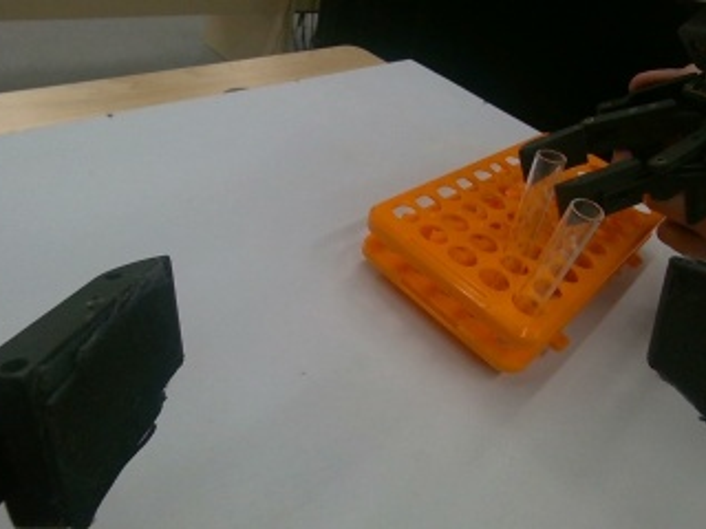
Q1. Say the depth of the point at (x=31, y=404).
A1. 5.6 centimeters.

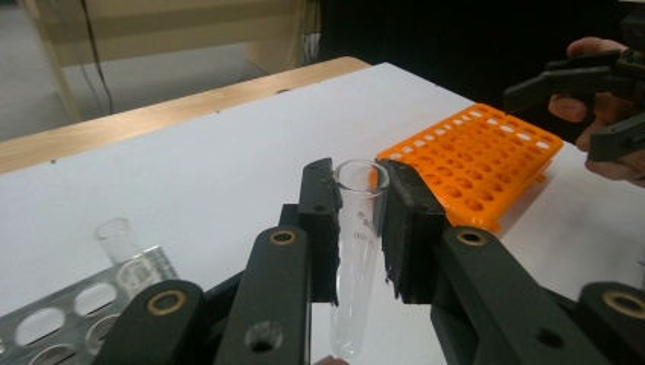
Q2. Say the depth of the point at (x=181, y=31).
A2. 145.9 centimeters.

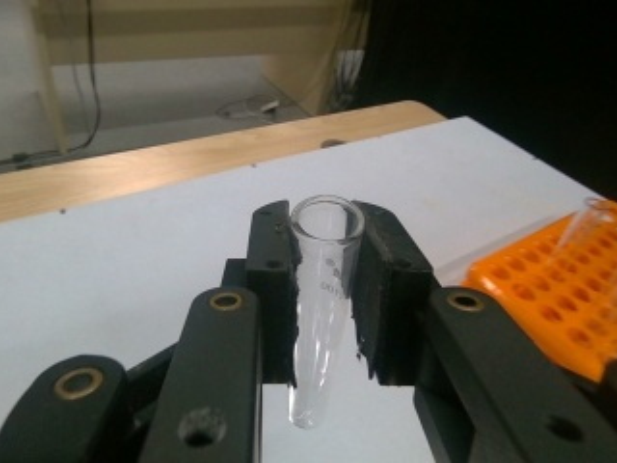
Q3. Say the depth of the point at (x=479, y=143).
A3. 61.6 centimeters.

